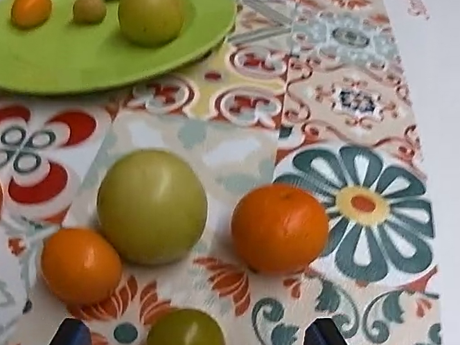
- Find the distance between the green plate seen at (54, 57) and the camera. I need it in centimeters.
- about 28.9 centimeters
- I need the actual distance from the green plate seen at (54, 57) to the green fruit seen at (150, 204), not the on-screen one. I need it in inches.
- about 7.3 inches
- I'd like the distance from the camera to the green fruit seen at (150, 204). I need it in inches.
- about 6.6 inches
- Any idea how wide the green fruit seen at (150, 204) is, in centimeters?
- about 4.5 centimeters
